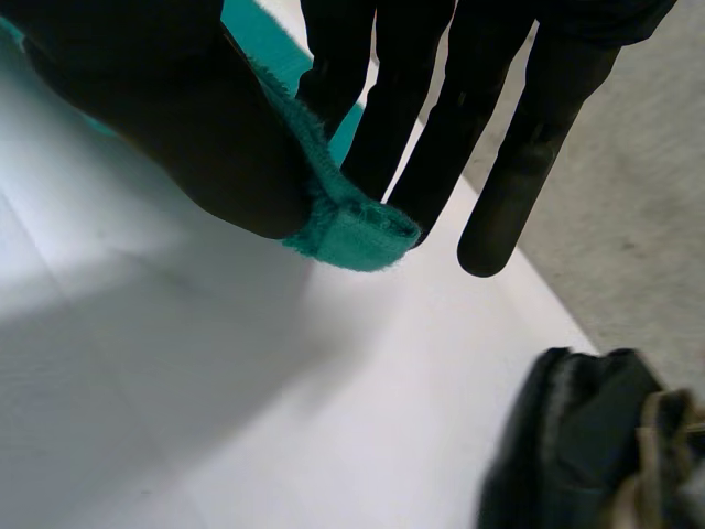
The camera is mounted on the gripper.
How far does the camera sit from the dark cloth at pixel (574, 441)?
23.4 cm.
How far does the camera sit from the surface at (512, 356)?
35.4 cm.
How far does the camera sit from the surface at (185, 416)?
14.8 cm.
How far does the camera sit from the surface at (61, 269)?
14.6 cm.
